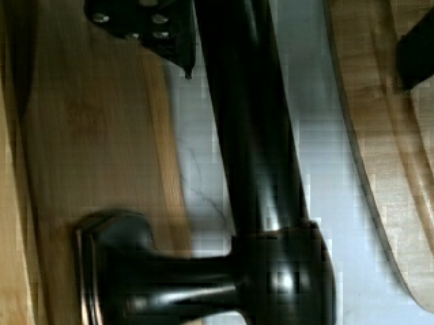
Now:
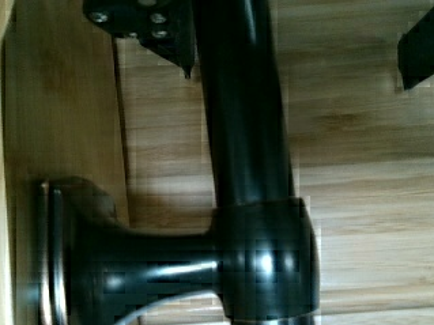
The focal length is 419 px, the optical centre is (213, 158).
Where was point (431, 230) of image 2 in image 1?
out of view
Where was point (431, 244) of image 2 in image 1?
out of view
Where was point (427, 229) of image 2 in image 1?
out of view
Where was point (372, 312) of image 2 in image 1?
out of view
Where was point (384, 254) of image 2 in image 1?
out of view
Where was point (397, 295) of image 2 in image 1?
out of view
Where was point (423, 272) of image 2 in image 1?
out of view
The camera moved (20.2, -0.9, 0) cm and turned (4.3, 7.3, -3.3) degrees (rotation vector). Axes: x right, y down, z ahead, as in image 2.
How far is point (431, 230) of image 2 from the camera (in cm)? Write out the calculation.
In image 1: out of view, so can't triangulate
Depth: about 17.9 cm
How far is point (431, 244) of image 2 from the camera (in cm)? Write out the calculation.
In image 1: out of view, so can't triangulate
Depth: about 17.8 cm
